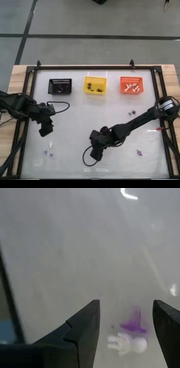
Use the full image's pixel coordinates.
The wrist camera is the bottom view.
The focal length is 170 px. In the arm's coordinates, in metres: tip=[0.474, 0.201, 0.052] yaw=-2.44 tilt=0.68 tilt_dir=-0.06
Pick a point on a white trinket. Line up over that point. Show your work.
White trinket: pixel (128, 342)
Spot straight below the gripper: (152, 307)
Error right in the picture ≈ -0.019 m
Error up in the picture ≈ -0.030 m
Picture right, in the arm's axes = (cos(yaw), sin(yaw)) = (cos(-2.44), sin(-2.44)) = (-0.764, -0.645)
Picture up, in the arm's axes = (-sin(yaw), cos(yaw)) = (0.645, -0.764)
Move = error right × picture right + error up × picture up = -0.019 × (-0.764, -0.645) + (-0.030) × (0.645, -0.764) = (-0.005, 0.035) m
New position = tip + move = (0.474, 0.201) + (-0.005, 0.035) = (0.469, 0.236) m
Distance to move = √((-0.005)² + 0.035²) = 0.035 m
Lined up before the move (within 0.02 m)? 0.035 ≥ 0.02, so no
